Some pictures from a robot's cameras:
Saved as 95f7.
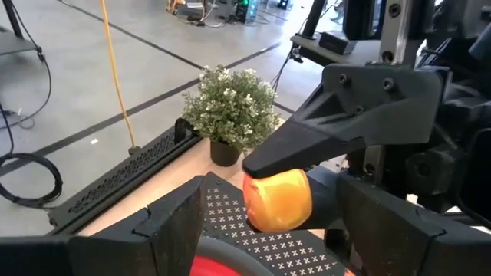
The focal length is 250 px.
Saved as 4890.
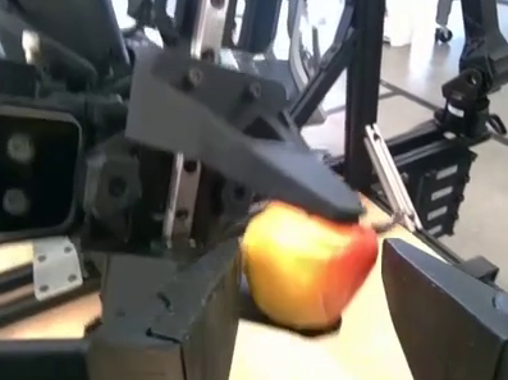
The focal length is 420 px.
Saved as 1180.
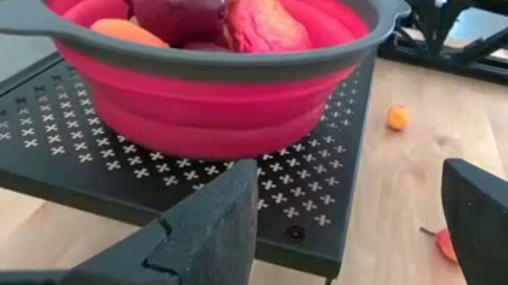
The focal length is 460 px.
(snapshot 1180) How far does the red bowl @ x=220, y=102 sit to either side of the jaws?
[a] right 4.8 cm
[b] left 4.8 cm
b
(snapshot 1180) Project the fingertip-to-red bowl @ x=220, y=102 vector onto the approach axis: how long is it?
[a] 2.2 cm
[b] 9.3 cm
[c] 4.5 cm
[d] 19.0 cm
b
